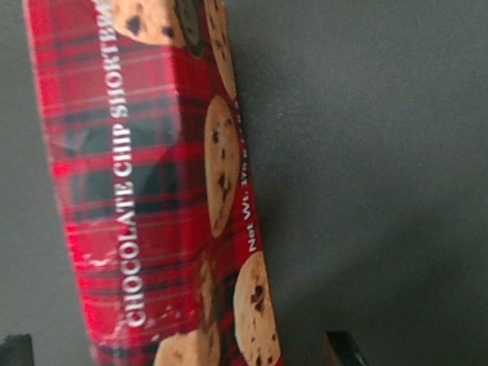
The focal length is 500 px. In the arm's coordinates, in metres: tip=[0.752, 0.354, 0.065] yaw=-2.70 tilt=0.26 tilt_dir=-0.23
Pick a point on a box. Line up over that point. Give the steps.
Box: pixel (135, 84)
Spot straight below the gripper: (174, 334)
Error right in the image ≈ 0.004 m
Error up in the image ≈ 0.074 m
Image right, in the arm's axes = (cos(yaw), sin(yaw)) = (cos(-2.70), sin(-2.70)) = (-0.904, -0.427)
Image up, in the arm's axes = (-sin(yaw), cos(yaw)) = (0.427, -0.904)
Move = error right × image right + error up × image up = 0.004 × (-0.904, -0.427) + 0.074 × (0.427, -0.904) = (0.028, -0.069) m
Goal = tip + move = (0.752, 0.354) + (0.028, -0.069) = (0.780, 0.285) m
Length of the move = √(0.028² + (-0.069)²) = 0.074 m
Already lined up (within 0.02 m)? 0.074 ≥ 0.02, so no
